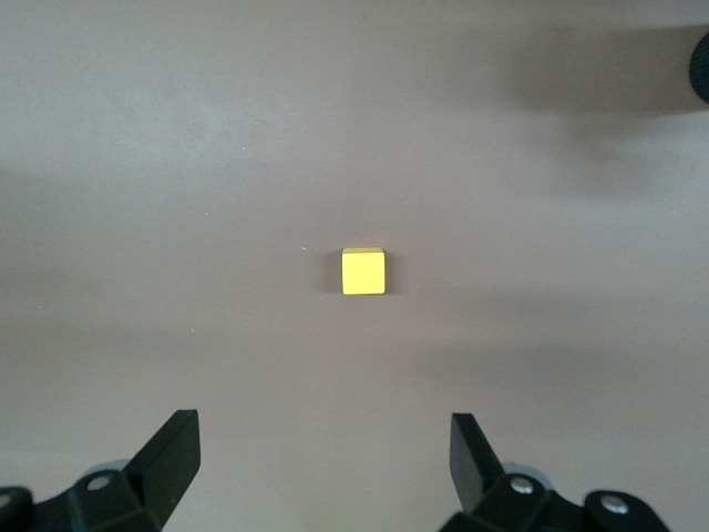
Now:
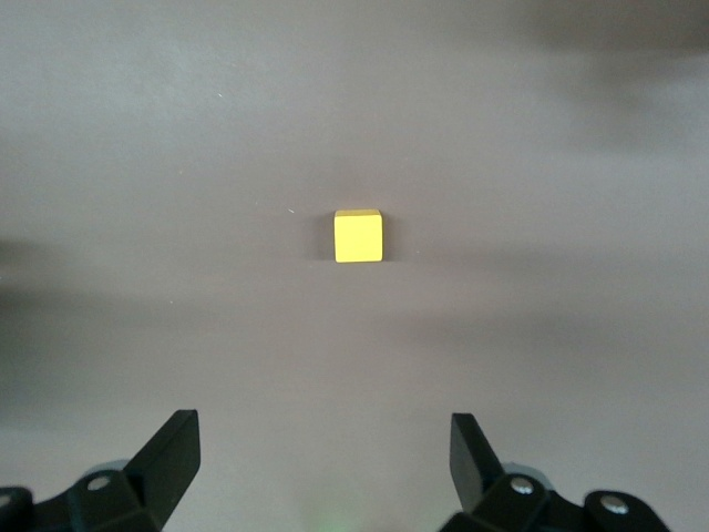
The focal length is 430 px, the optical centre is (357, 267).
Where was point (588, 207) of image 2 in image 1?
[570, 246]
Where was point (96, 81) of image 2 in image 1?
[138, 136]
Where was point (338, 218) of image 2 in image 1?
[345, 255]
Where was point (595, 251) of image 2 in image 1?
[578, 285]
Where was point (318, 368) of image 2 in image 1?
[325, 393]
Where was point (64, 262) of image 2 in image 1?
[99, 293]
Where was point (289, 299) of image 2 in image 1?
[300, 328]
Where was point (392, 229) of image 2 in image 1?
[394, 266]
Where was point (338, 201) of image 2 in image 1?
[345, 240]
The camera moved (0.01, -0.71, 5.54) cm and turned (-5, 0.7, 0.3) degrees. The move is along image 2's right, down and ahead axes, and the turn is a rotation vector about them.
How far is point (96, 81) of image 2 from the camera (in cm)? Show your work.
In image 1: (138, 136)
Lens distortion: small
Corrected for the turn = (138, 136) rotated by (5, -0.7, -0.3) degrees = (124, 94)
Parallax in x = 124 − 96 = 28 px
Pixels from centre = 124 − 357 = -233 px
Depth = (focal length × move right − pixels from centre × move ahead) ÷ parallax = (430 × 0.01 − (-233) × 5.54) ÷ 28 = (4.3 − (-1290.82)) ÷ 28 = 1295.12 ÷ 28 = 46.3 cm
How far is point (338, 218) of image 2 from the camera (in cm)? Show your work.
In image 1: (345, 255)
Lens distortion: small
Corrected for the turn = (345, 255) rotated by (5, -0.7, -0.3) degrees = (339, 217)
Parallax in x = 339 − 338 = 1 px, too small to triangulate
Estimated depth ≈ 44.6 cm
